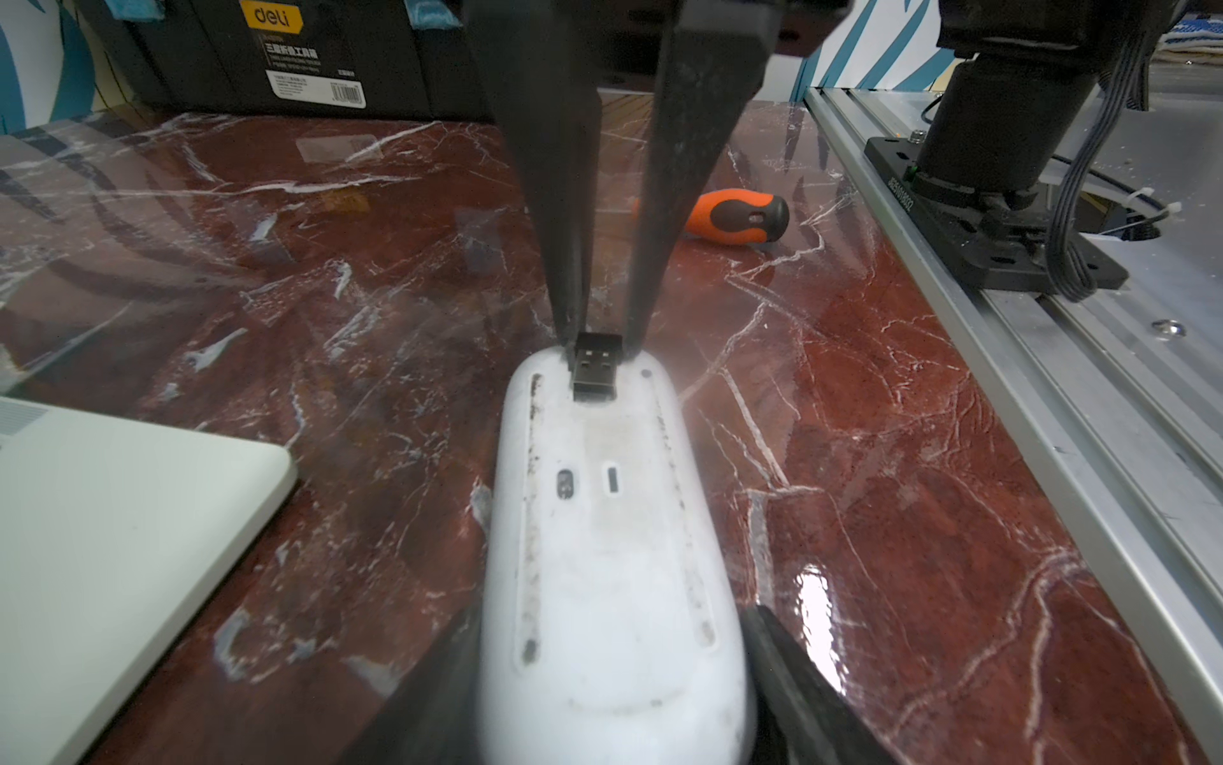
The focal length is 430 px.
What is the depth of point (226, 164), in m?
0.325
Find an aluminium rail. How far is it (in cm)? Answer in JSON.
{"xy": [994, 331], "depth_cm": 18.7}
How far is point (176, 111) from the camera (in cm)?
42.5
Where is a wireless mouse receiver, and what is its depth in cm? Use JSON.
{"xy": [595, 367], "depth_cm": 12.6}
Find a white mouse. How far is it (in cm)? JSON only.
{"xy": [609, 530], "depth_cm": 9.5}
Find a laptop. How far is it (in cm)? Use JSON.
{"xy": [119, 530], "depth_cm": 11.3}
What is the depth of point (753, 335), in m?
0.187
